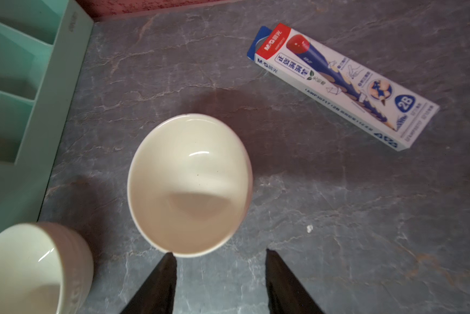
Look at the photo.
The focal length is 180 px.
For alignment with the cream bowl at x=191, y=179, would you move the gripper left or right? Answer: Left.
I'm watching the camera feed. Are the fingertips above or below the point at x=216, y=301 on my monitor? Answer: In the photo, the fingertips are above the point at x=216, y=301.
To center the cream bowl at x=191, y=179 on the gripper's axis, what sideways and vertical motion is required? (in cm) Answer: The sideways and vertical offset from the gripper's axis to the cream bowl at x=191, y=179 is 3.2 cm left and 2.8 cm down.
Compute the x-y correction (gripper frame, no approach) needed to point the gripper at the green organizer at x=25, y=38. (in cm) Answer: The gripper should go 26.4 cm left and 11.4 cm up.
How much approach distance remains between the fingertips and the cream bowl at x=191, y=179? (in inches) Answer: 4.7 in forward.
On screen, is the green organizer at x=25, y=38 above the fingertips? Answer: Yes.
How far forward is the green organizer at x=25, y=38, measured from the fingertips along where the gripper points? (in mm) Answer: 223 mm.
